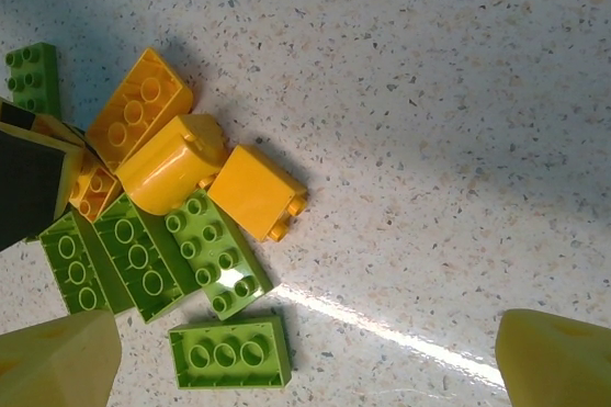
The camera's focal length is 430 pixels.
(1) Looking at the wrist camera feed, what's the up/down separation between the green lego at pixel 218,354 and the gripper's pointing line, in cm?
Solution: 10.8 centimeters down
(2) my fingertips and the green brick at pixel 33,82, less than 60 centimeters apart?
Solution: Yep
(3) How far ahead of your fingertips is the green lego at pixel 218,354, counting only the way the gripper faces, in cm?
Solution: 8.6 centimeters
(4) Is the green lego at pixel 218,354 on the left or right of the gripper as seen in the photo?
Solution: Left
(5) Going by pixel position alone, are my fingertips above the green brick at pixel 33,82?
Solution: Nope
